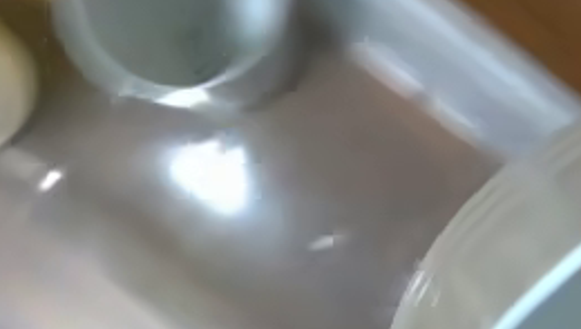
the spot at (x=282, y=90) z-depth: 34.2 cm
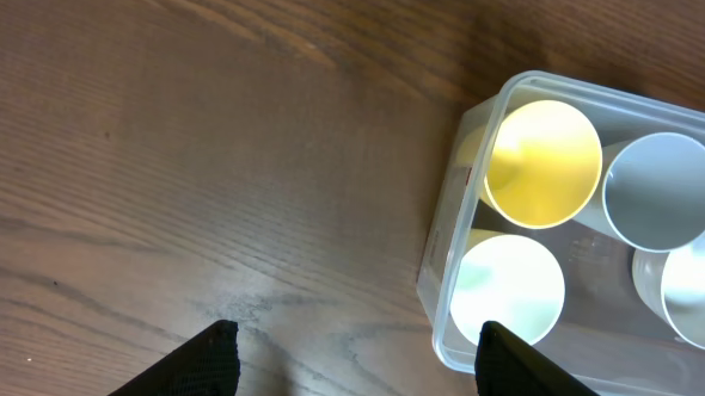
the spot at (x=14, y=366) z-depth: 31.3 cm
